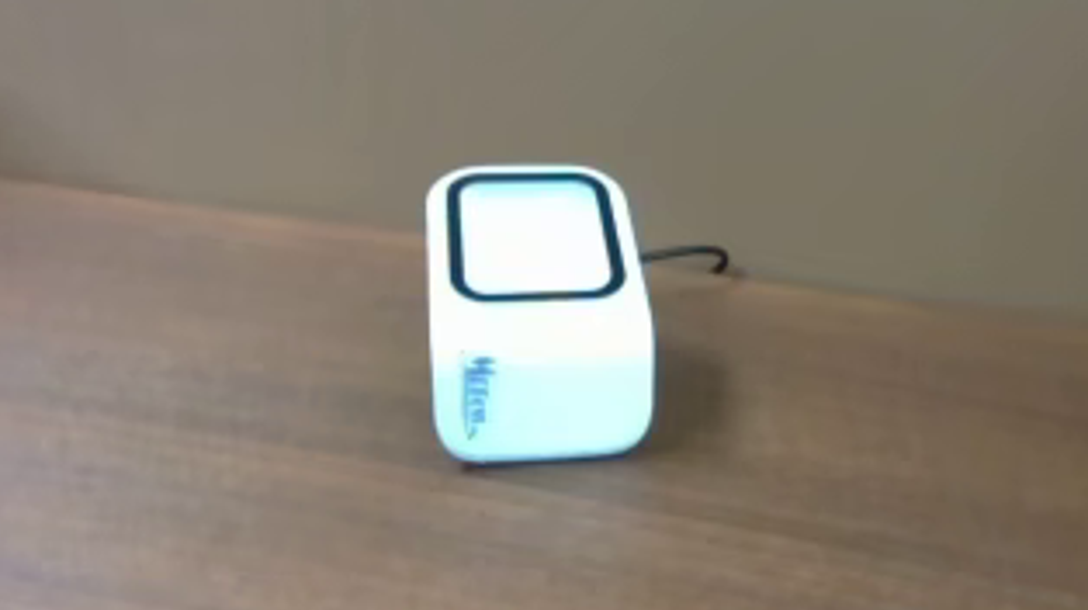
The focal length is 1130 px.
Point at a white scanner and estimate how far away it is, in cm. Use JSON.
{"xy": [542, 313], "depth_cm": 44.8}
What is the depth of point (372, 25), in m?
0.63
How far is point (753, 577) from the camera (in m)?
0.40
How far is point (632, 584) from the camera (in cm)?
39.6
